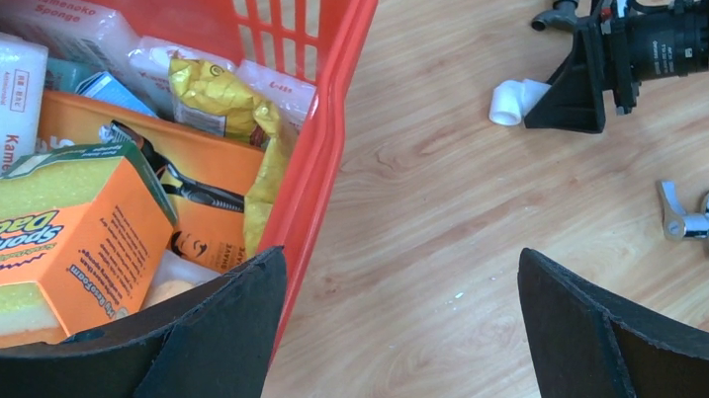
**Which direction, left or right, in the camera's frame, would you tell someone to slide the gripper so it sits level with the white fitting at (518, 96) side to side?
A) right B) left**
A

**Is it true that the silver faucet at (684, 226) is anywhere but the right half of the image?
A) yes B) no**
B

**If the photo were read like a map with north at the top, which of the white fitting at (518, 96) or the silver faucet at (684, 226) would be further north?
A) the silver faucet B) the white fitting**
B

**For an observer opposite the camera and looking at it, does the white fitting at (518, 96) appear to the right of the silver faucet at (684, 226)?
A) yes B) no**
A

